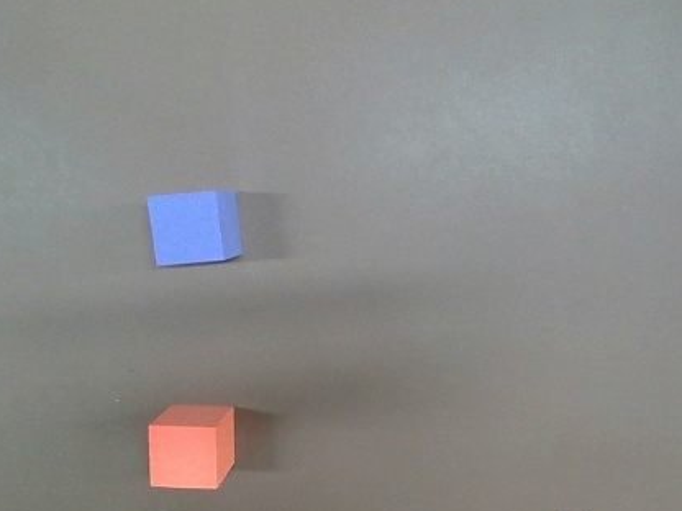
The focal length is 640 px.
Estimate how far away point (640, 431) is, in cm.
62.7
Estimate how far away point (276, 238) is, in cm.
59.8
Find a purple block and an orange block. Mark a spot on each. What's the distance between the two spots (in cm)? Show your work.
Purple block: at (194, 226), depth ≈ 53.5 cm
Orange block: at (192, 447), depth ≈ 57.3 cm
Offset across the image ≈ 19.7 cm
Depth offset = 57.3 − 53.5 = 3.8 cm
Straight-line distance = √(offset across the image² + depth offset²) = √(19.7² + 3.8²) = 20.1 cm
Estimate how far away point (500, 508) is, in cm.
64.2
